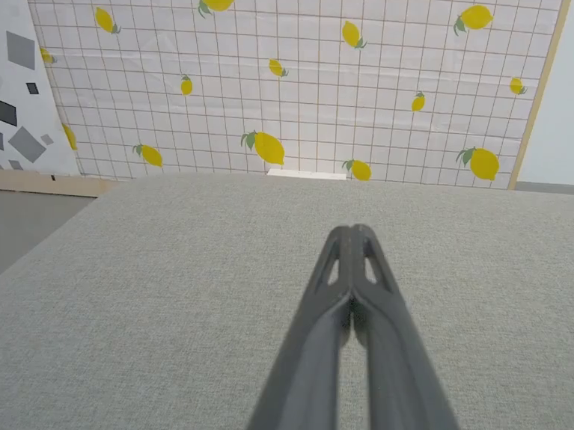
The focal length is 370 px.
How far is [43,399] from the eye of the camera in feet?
0.795

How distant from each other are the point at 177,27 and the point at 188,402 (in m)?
0.880

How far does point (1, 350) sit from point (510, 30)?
0.996 meters

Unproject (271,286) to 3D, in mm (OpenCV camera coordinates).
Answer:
(-12, 58, 305)

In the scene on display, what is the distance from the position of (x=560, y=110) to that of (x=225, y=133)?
965 millimetres

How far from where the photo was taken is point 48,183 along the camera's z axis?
1.193 m

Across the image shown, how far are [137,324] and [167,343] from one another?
3.3cm

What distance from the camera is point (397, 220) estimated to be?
380mm

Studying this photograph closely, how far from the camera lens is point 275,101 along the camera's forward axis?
937 millimetres

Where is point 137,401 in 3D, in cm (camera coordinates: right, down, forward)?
(-9.0, 11.4, 23.4)

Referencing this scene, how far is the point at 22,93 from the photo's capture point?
1.039 meters

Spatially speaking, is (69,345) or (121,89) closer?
(69,345)

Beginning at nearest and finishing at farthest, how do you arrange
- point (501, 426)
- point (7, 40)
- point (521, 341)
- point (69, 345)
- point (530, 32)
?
point (501, 426)
point (521, 341)
point (69, 345)
point (530, 32)
point (7, 40)

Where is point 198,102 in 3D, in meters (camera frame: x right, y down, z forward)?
(-0.223, -0.291, 0.974)

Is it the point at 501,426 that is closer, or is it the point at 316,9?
the point at 501,426

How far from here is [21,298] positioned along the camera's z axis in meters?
0.327

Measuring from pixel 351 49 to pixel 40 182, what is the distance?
1.001 m

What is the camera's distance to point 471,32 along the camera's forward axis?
77.4 cm

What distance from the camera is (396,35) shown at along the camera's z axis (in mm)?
807

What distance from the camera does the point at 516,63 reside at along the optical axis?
0.787 meters

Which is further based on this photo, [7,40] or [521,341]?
[7,40]

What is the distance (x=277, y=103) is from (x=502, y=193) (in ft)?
2.073

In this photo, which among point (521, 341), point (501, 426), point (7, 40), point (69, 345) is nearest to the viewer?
point (501, 426)
